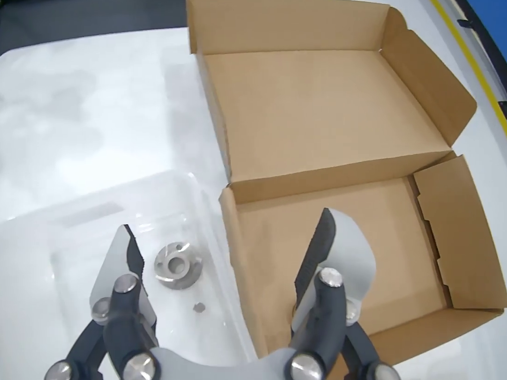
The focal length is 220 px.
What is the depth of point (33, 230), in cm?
26.0
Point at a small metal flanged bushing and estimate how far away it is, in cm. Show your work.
Position in the image: (178, 264)
Endpoints: (161, 249), (194, 282)
Size in pixels = √((194 - 161)² + (282 - 249)²) = 47 px
True size ≈ 5.6 cm
Distance = focal length · true size / size in pixels = 220 · 5.6 / 47 = 26.2 cm
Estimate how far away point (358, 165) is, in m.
0.259
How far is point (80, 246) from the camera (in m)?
0.263
